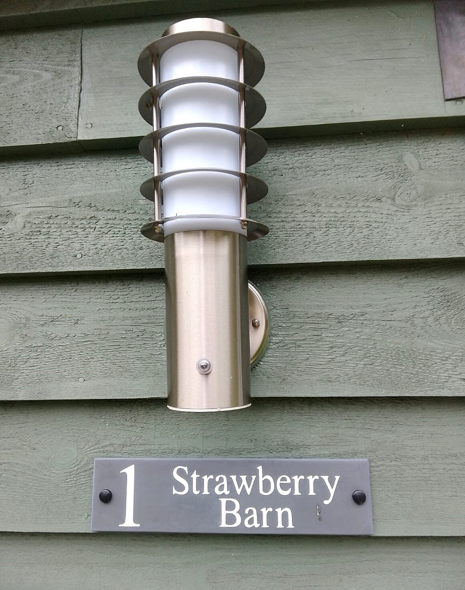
breadth of the outdoor wall lamp (centimetres) = 10
the white translucent lamp shade near (201, 138) distance from lens (centimetres) = 48
lens-to-slate house sign distance (centimetres) = 56
measured depth of the brushed steel tube (centimetres) = 48
